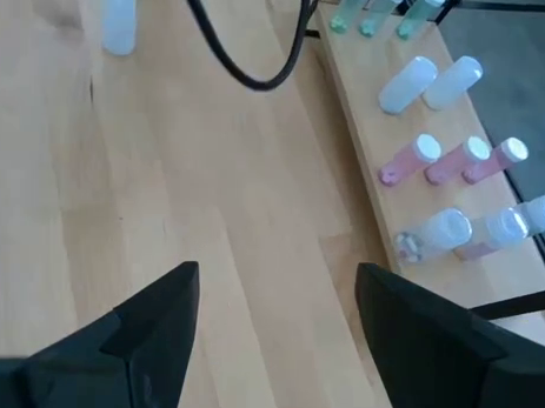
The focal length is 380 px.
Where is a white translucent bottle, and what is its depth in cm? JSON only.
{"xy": [425, 241], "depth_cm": 34.5}
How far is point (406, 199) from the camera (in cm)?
39.7
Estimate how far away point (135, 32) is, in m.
0.403
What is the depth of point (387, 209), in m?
0.385
